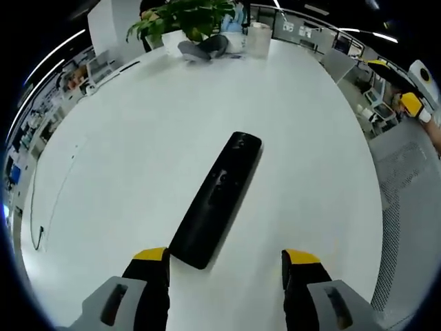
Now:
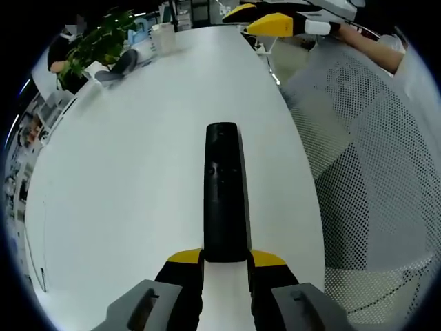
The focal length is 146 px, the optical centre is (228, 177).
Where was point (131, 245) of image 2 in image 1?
[245, 269]
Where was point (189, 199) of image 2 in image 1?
[320, 230]
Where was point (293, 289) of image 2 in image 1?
on the gripper
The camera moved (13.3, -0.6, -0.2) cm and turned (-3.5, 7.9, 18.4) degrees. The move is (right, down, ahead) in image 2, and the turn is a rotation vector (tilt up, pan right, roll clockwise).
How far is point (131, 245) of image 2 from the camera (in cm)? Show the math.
In image 1: (245, 269)
Lens distortion: too large to triangulate
Estimated depth ~ 12.3 cm
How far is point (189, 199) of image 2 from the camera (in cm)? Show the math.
In image 1: (320, 230)
Lens distortion: too large to triangulate
Estimated depth ~ 14.6 cm
